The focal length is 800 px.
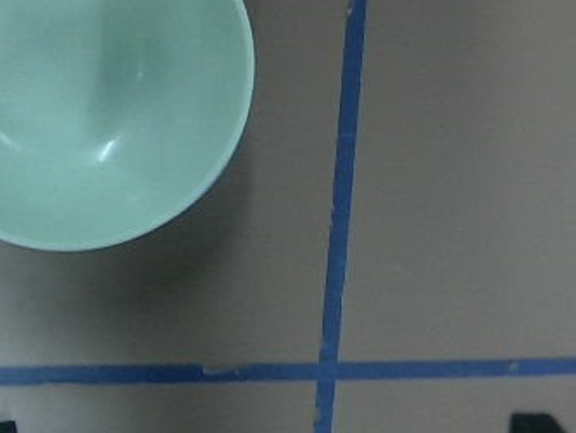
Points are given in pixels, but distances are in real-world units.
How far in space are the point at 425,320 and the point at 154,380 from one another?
142mm

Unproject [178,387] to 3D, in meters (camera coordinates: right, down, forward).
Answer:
(-0.054, 0.084, 0.400)

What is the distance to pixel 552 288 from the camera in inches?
17.54

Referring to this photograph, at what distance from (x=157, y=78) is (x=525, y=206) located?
0.674ft

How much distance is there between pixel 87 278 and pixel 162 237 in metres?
0.04

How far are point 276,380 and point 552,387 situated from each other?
15.4 centimetres

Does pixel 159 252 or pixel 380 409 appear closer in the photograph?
pixel 159 252

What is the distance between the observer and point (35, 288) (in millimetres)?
370

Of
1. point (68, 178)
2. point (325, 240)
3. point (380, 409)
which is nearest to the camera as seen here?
point (68, 178)

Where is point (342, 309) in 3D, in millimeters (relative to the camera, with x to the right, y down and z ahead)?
(27, 47, 415)

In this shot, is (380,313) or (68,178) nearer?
(68,178)

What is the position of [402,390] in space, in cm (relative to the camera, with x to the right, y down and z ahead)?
(5.8, 9.0, 43.4)

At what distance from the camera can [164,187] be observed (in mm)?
331

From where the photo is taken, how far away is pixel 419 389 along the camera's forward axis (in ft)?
1.43

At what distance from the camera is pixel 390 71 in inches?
15.51

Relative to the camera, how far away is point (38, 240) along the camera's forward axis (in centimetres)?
30.3

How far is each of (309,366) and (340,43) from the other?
162mm

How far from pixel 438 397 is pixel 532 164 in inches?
5.15

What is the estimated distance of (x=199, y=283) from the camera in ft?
1.28

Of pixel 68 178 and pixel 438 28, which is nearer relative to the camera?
pixel 68 178

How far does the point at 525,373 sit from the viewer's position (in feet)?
1.48

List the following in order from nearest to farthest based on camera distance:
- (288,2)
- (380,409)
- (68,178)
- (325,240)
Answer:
(68,178), (288,2), (325,240), (380,409)

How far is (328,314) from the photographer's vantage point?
0.41m
